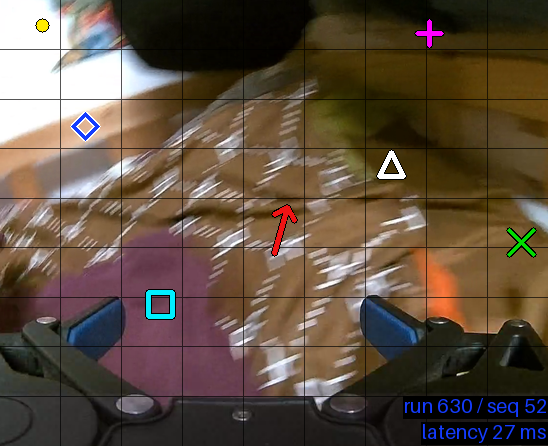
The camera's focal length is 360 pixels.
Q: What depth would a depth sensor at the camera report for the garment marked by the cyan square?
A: Approximately 28.4 centimetres.
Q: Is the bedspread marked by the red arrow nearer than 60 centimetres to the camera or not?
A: Yes.
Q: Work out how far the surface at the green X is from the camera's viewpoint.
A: Approximately 24.7 centimetres.
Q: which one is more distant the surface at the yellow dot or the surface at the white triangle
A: The surface at the yellow dot.
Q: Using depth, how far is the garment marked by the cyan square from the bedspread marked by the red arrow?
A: Approximately 14.0 centimetres.
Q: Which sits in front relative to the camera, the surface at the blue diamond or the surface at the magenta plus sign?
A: The surface at the magenta plus sign.
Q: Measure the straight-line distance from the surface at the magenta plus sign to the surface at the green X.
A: Approximately 24.0 centimetres.
